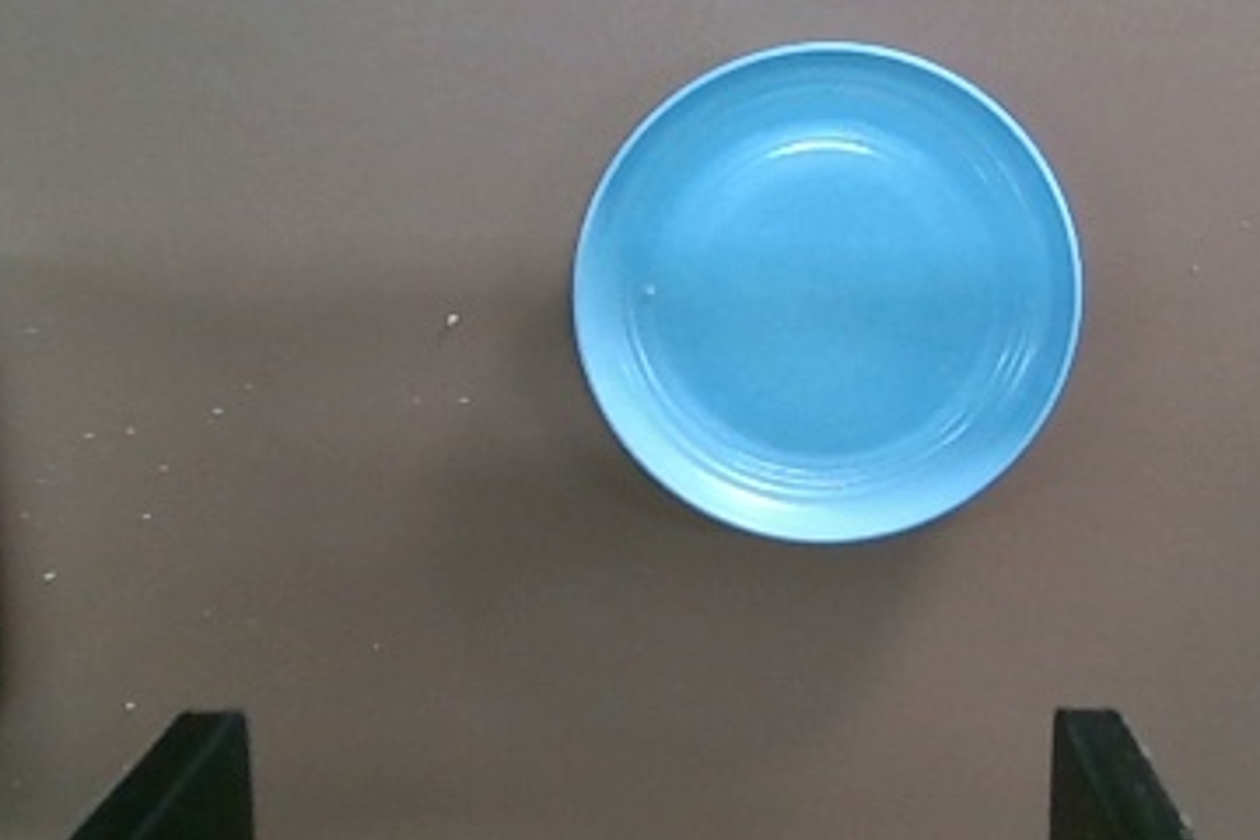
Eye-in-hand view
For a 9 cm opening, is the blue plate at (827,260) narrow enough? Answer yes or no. No.
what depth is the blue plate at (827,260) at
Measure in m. 0.546
